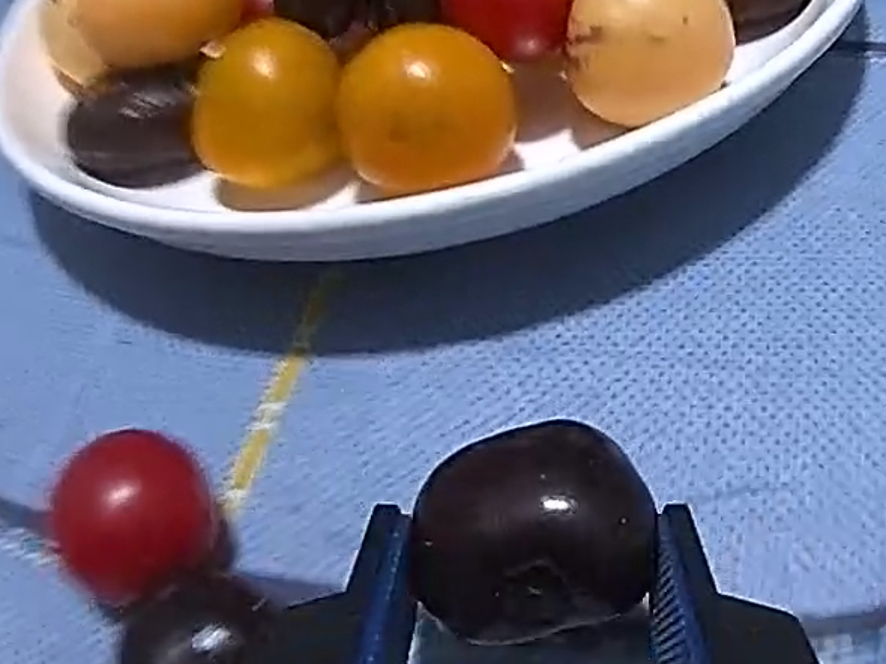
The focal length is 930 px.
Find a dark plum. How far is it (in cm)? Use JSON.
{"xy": [538, 547], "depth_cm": 10.7}
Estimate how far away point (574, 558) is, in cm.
10.7
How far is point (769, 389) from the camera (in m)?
0.170
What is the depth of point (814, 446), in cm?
16.1
